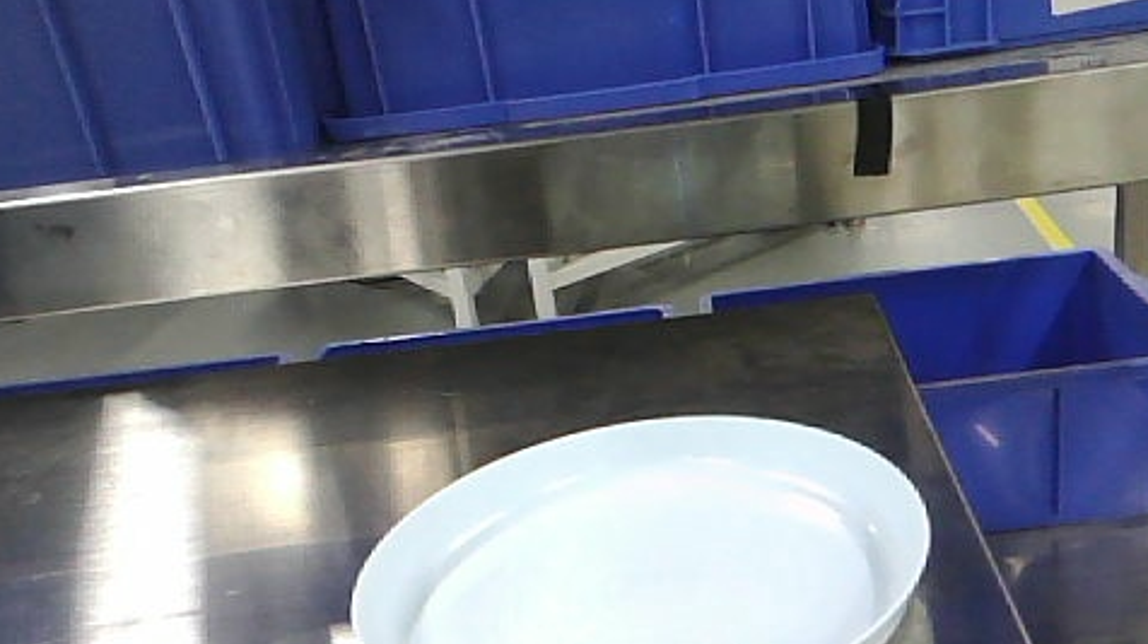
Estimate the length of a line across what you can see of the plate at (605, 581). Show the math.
Physical span: about 18.0 cm
Endpoints: (358, 635), (924, 513)
Span in the image = sqrt((924 - 358)^2 + (635 - 513)^2) = 579 px
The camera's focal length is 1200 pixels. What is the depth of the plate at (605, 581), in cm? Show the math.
Depth = focal length * physical span / span in the image = 1200 * 18.0 / 579 = 37.3 cm
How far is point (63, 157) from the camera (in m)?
0.639
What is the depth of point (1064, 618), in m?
1.078
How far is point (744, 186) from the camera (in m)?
0.565
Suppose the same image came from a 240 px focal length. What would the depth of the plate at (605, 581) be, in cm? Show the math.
Depth = focal length * physical span / span in the image = 240 * 18.0 / 579 = 7.5 cm
